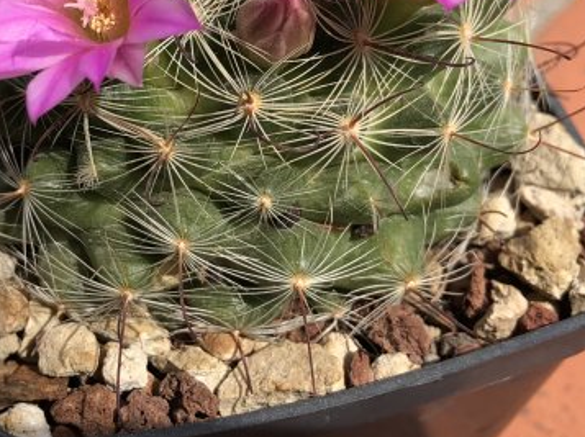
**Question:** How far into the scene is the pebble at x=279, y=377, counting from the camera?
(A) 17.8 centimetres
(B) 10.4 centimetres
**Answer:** (A)

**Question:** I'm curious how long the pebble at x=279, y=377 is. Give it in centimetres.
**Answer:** 1.3 centimetres.

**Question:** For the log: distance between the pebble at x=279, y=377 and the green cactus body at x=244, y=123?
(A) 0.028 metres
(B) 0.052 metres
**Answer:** (A)

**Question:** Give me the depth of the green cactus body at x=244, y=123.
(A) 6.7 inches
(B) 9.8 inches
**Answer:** (A)

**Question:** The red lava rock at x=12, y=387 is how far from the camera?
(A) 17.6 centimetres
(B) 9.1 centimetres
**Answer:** (A)

